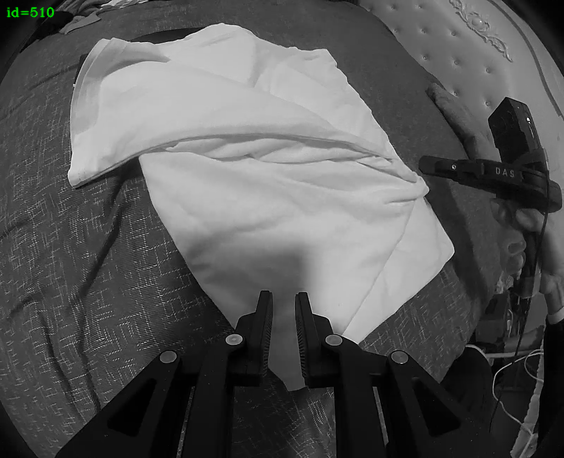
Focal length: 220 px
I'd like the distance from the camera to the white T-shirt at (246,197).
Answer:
13.6 cm
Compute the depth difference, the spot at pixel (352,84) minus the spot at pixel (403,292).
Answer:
9.0 cm
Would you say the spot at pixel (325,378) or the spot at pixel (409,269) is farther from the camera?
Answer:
the spot at pixel (409,269)
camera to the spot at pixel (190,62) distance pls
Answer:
14.0 cm
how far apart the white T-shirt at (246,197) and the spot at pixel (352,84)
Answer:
28.4 cm
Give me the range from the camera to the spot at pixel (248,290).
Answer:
13.3 cm
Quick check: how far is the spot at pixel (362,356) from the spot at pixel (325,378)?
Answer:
1.6 cm
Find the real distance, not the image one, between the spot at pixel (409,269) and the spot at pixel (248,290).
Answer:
15.2 cm
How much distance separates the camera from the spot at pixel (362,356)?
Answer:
6.6 cm
